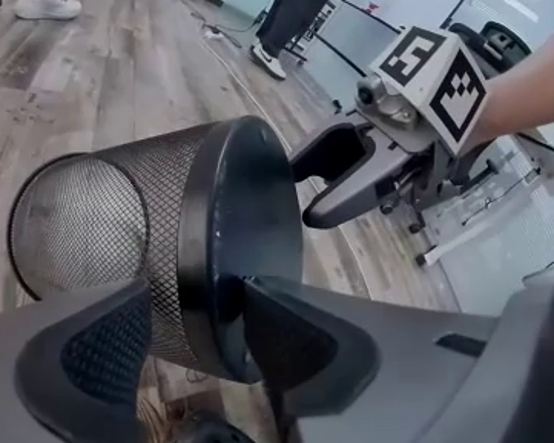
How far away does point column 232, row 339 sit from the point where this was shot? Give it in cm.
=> ~11.0 cm
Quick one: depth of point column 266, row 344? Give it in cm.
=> ~9.4 cm
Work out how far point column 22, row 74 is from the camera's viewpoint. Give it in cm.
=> ~26.1 cm
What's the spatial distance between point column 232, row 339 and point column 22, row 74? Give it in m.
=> ~0.749 m
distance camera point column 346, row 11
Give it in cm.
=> ~174.6 cm
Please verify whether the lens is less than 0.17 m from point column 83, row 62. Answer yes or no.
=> no
